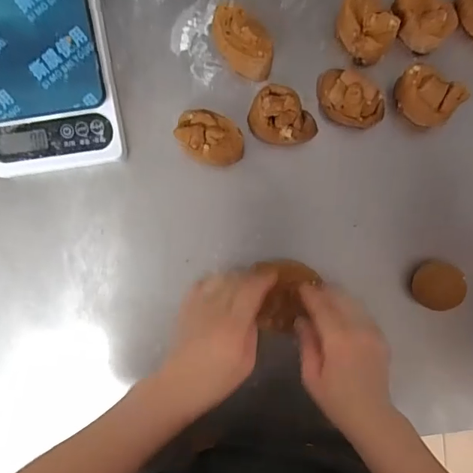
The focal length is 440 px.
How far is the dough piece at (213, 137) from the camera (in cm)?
43.0
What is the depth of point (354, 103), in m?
0.41
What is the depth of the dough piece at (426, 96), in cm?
42.6
